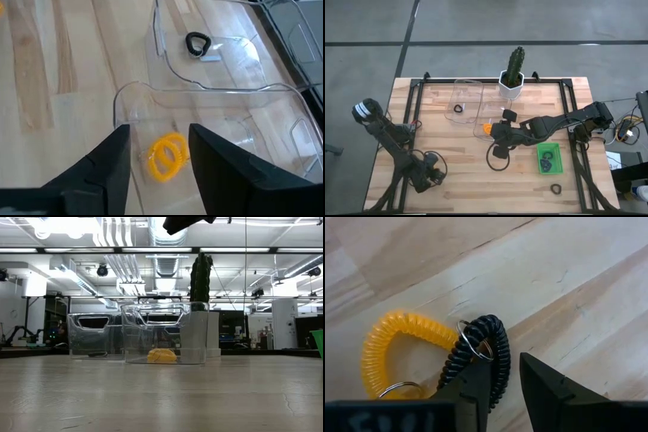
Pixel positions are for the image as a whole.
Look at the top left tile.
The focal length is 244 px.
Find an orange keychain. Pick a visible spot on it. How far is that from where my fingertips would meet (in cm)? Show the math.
Where the fingertips would meet: pixel (164, 136), depth ≈ 10.9 cm
Orange keychain: pixel (166, 154), depth ≈ 34.3 cm
Ahead = object depth - fingertip depth = 34.3 - 10.9 = 23.4 cm
Right of the fingertips ≈ 2.5 cm
Down from the fingertips ≈ 6.6 cm
Distance = √(ahead² + right² + down²) = √(23.4² + 2.5² + 6.6²) = 24.4 cm
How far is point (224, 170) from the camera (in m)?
0.07
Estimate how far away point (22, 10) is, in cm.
40.0
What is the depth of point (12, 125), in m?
0.32
